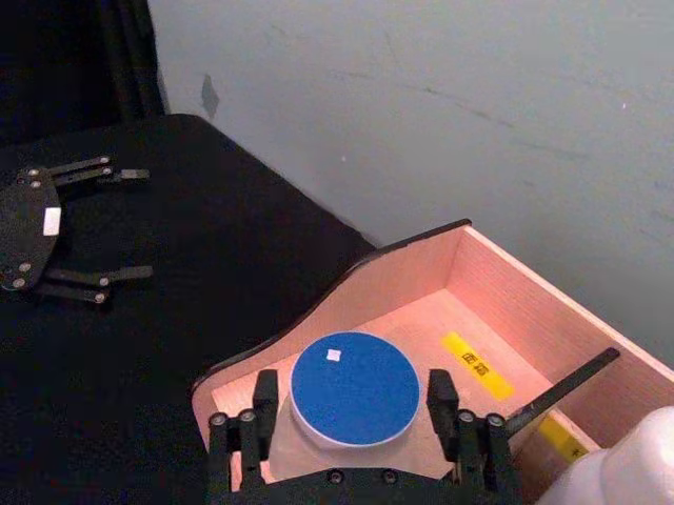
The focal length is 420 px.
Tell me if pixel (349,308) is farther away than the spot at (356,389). yes
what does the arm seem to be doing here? Picking or placing a blue-topped container at a wooden box.
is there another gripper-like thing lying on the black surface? Yes, over on the left.
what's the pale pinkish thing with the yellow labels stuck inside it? It's an open wooden box or tray with raised sides.
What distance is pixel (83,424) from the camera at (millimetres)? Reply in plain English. It's roughly 293 millimeters from the lens.
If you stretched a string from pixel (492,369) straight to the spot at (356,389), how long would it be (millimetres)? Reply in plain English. Estimated: 120 millimeters.
